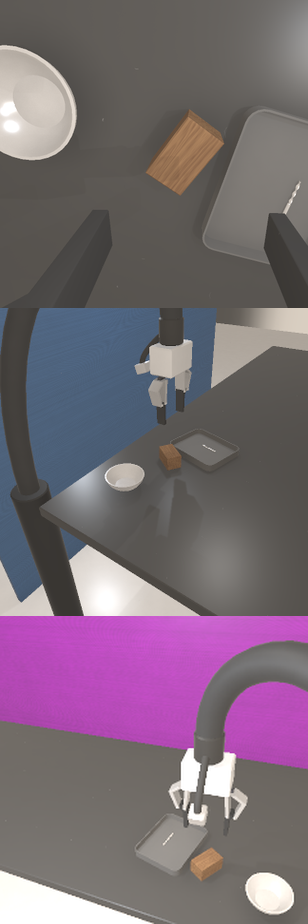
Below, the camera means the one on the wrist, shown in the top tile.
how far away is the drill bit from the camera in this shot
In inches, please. 10.3
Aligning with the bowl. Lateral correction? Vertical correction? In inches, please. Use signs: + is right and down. [-6.3, -1.7]
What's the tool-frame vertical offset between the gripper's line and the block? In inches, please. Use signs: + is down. -0.2
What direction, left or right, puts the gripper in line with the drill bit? right
